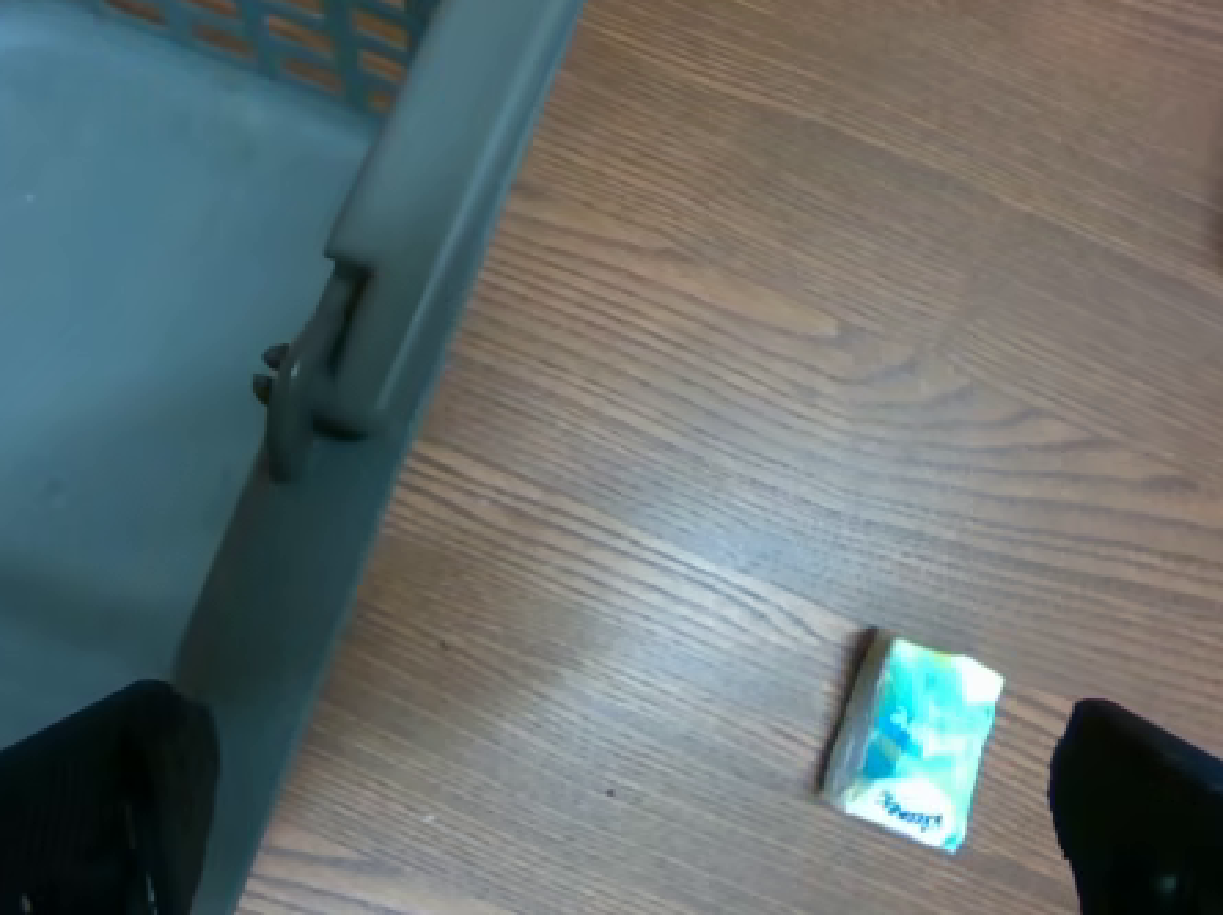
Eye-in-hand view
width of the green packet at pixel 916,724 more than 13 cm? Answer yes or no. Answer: no
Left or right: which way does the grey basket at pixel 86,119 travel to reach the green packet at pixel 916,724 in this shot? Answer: right
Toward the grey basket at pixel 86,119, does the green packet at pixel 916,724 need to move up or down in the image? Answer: up
